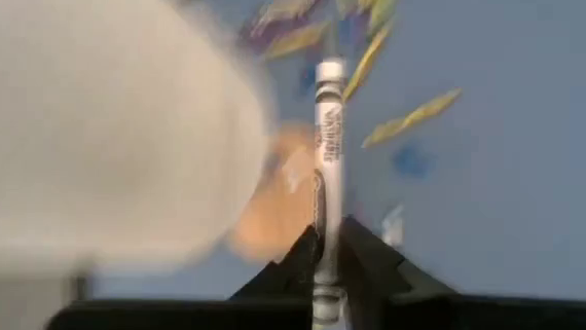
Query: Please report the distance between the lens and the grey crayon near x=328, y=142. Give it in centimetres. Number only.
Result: 9.8
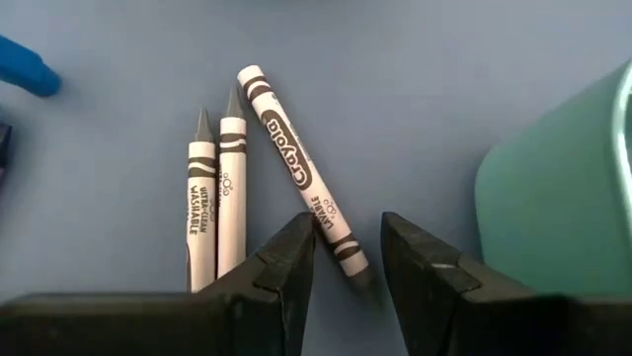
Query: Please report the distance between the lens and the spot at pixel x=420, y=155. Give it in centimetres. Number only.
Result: 11.7
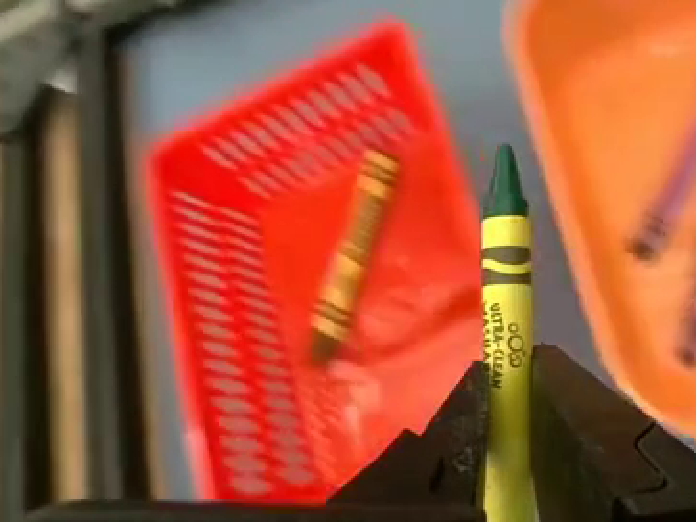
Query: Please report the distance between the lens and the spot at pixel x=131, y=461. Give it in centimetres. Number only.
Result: 28.1
